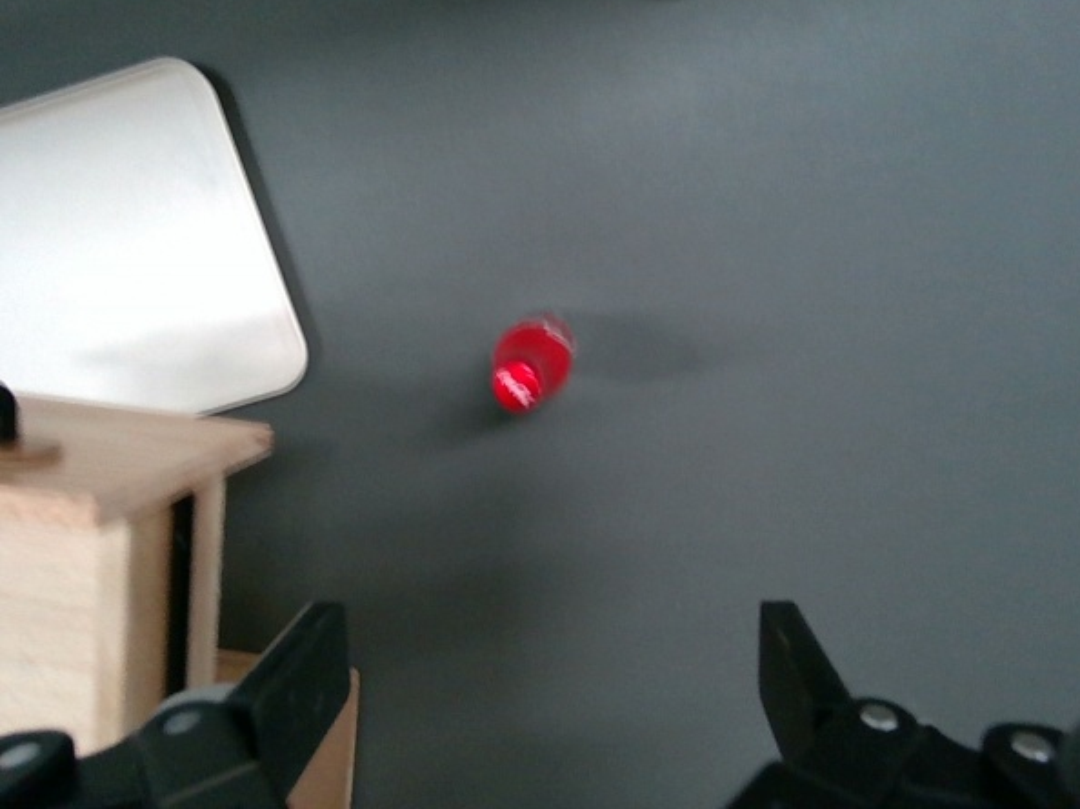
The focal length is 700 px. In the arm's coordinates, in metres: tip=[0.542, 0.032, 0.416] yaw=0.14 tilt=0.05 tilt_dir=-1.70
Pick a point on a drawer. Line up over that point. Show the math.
Drawer: pixel (111, 499)
Where the gripper would land: (587, 346)
Gap right in the image ≈ -0.203 m
Gap up in the image ≈ -0.024 m
Image right, in the arm's axes = (cos(yaw), sin(yaw)) = (cos(0.14), sin(0.14)) = (0.990, 0.140)
Image up, in the arm's axes = (-sin(yaw), cos(yaw)) = (-0.140, 0.990)
Move = gap right * image right + gap up * image up = -0.203 * (0.990, 0.140) + (-0.024) * (-0.140, 0.990) = (-0.198, -0.052) m
Goal = tip + move = (0.542, 0.032) + (-0.198, -0.052) = (0.344, -0.020) m
Length of the move = sqrt((-0.198)^2 + (-0.052)^2) = 0.205 m
Lined up to begin with (within 0.02 m)? 0.205 >= 0.02, so no
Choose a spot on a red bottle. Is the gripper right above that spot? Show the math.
Red bottle: pixel (528, 362)
Where the gripper would land: (587, 346)
Gap right in the image ≈ -0.030 m
Gap up in the image ≈ 0.014 m, after correcting for the viewing angle (in raw pixels, the point is below the landing spot)
Image right, in the arm's axes = (cos(yaw), sin(yaw)) = (cos(0.14), sin(0.14)) = (0.990, 0.140)
Image up, in the arm's axes = (-sin(yaw), cos(yaw)) = (-0.140, 0.990)
Move = gap right * image right + gap up * image up = -0.030 * (0.990, 0.140) + 0.014 * (-0.140, 0.990) = (-0.032, 0.010) m
Goal = tip + move = (0.542, 0.032) + (-0.032, 0.010) = (0.510, 0.042) m
Length of the move = sqrt((-0.032)^2 + 0.010^2) = 0.034 m
Lined up (within 0.02 m)? 0.034 >= 0.02, so no
